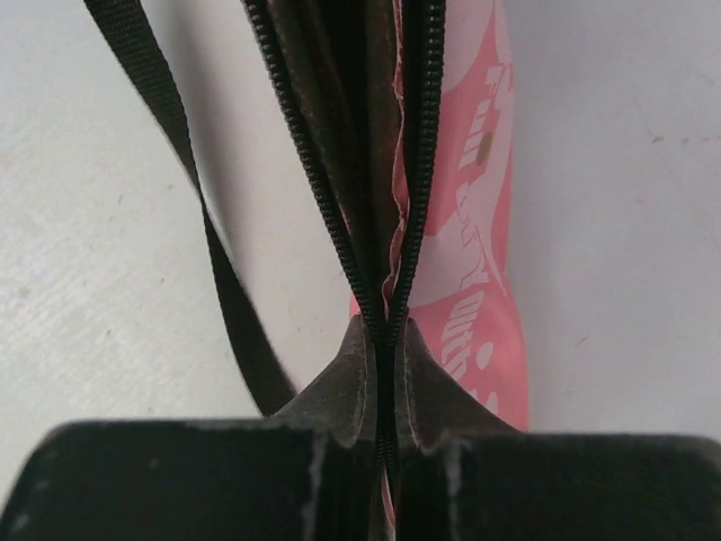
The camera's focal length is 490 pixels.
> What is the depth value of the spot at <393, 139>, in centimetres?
10.4
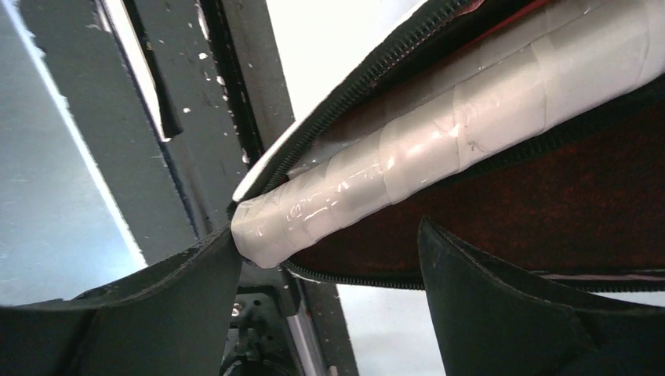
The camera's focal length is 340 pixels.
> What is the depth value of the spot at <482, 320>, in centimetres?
8.4
